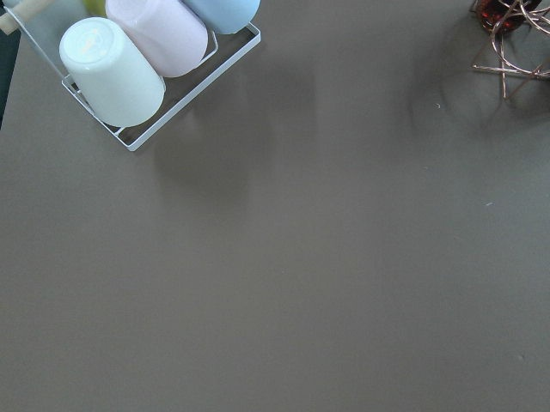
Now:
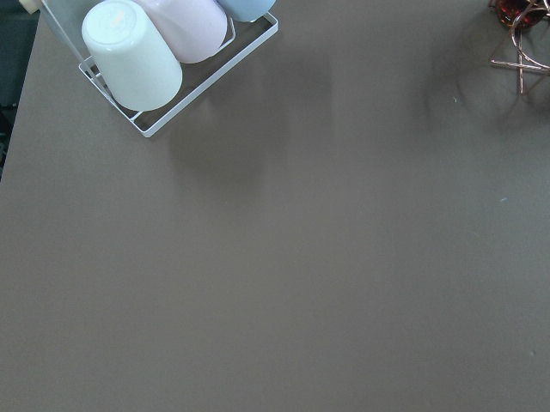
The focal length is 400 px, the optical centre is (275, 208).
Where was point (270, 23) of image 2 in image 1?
[252, 34]
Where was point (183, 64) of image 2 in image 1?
[165, 78]
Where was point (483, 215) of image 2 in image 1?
[469, 221]
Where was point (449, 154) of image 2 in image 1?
[433, 161]
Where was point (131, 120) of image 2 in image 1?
[115, 135]
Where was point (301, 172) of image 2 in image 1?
[286, 183]
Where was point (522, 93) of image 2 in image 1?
[505, 97]
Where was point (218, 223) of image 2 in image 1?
[205, 236]
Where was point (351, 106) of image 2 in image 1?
[336, 114]
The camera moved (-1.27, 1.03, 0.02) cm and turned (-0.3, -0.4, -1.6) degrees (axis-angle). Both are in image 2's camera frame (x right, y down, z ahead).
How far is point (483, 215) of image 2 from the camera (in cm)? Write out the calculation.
In image 1: (469, 221)
Lens distortion: small
With the camera's turn undone = (469, 221) rotated by (0.3, 0.4, 1.6) degrees = (472, 224)
Disparity in x = 472 − 483 = -11 px
Pixels from centre = 472 − 275 = 197 px
Depth = (focal length × move right − pixels from centre × move ahead) / disparity = (400 × (-1.27) − 197 × 0.02) / (-11) = (-508 − 3.94) / (-11) = -511.94 / (-11) = 46.5 cm
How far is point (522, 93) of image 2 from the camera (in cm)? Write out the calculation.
In image 1: (505, 97)
Lens distortion: small
With the camera's turn undone = (505, 97) rotated by (0.3, 0.4, 1.6) degrees = (512, 101)
Disparity in x = 512 − 522 = -10 px
Pixels from centre = 512 − 275 = 237 px
Depth = (focal length × move right − pixels from centre × move ahead) / disparity = (400 × (-1.27) − 237 × 0.02) / (-10) = (-508 − 4.74) / (-10) = -512.74 / (-10) = 51.3 cm
